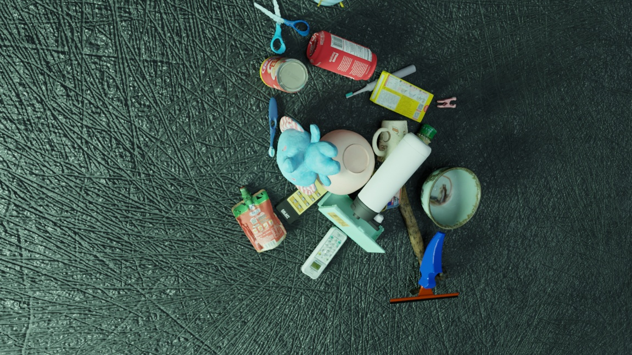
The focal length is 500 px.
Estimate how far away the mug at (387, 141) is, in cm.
118.5
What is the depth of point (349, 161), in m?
1.098
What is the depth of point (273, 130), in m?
1.088
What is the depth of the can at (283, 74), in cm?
102.4
